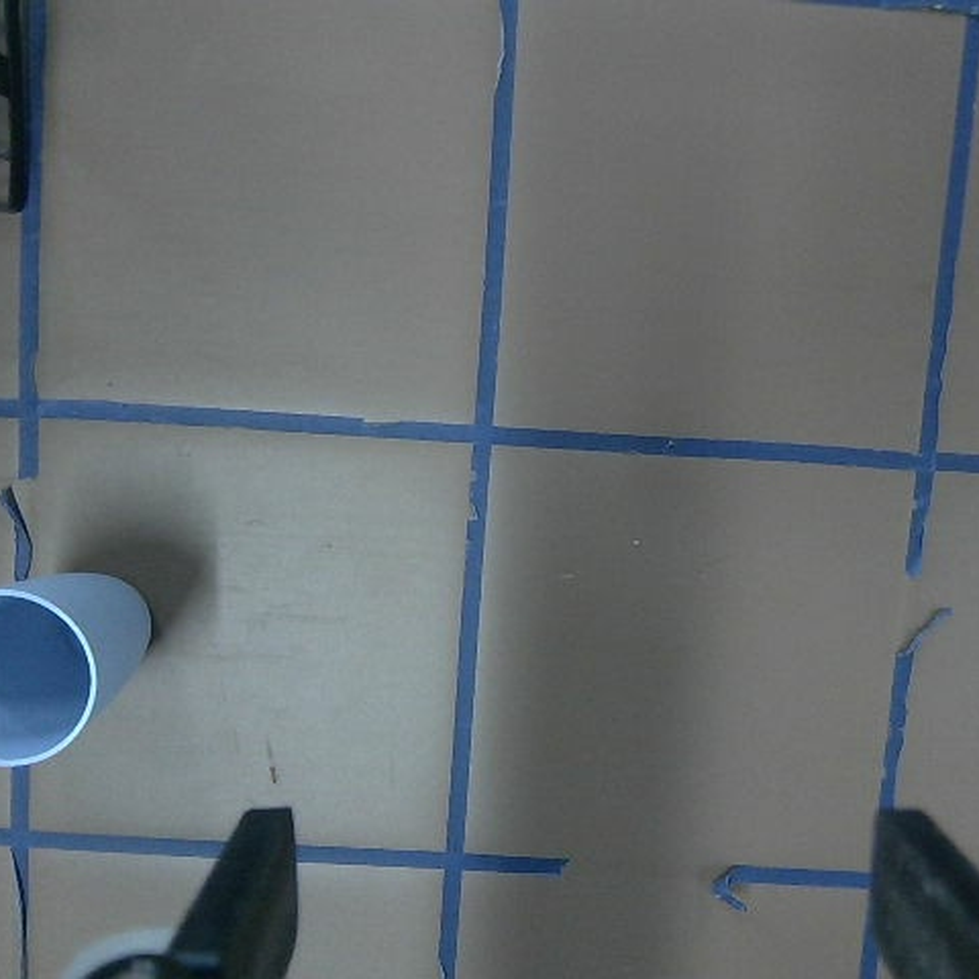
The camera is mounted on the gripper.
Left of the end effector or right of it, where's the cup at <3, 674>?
Left
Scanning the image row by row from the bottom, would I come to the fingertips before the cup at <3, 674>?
Yes
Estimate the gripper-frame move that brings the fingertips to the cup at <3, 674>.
25.9cm left, 6.4cm down, 29.3cm forward
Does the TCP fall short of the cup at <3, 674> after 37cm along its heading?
No
